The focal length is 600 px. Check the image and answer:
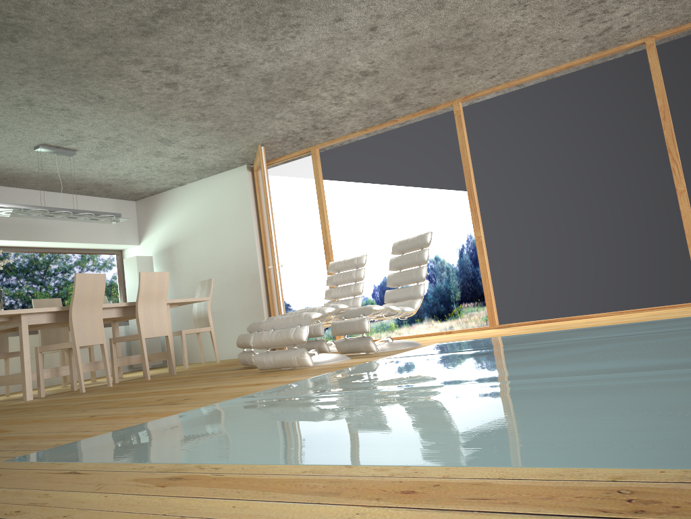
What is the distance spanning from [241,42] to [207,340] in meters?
4.62

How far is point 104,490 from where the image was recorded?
53.6 inches

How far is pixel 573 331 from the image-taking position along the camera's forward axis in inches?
167

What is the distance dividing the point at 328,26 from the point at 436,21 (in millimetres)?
837

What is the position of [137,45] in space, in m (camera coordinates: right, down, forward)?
(-1.50, -1.41, 4.32)

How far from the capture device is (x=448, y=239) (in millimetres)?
6406

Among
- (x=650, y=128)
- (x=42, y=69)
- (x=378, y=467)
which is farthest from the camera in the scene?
(x=650, y=128)

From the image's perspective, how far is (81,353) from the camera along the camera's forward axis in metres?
7.70

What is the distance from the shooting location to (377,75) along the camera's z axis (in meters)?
5.45

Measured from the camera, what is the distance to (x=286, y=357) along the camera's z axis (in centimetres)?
429

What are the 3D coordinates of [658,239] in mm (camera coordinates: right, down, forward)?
(2798, -18, 5352)

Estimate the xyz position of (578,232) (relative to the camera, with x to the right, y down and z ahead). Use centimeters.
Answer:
(223, -8, 571)

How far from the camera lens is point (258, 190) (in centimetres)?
764

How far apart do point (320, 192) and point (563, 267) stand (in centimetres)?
295

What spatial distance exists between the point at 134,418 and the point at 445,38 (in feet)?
12.3

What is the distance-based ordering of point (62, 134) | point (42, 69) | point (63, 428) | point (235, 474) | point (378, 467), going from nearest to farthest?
point (378, 467), point (235, 474), point (63, 428), point (42, 69), point (62, 134)

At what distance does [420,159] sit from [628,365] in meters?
4.65

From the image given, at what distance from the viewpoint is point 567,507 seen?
0.85 metres

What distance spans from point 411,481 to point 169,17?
3726 mm

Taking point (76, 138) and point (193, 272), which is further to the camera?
point (193, 272)

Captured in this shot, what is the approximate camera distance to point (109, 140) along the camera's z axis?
6167 millimetres

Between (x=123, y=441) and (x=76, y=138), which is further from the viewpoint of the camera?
(x=76, y=138)
